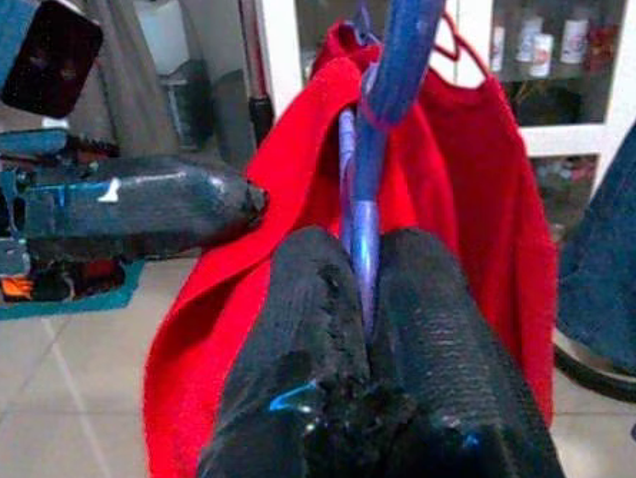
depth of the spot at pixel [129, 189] 0.165 m
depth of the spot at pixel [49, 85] 0.205 m
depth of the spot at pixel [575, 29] 1.019 m
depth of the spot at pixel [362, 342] 0.068 m
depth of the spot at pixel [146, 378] 0.149 m
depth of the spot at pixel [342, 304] 0.070 m
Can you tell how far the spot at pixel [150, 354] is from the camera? 0.151 m
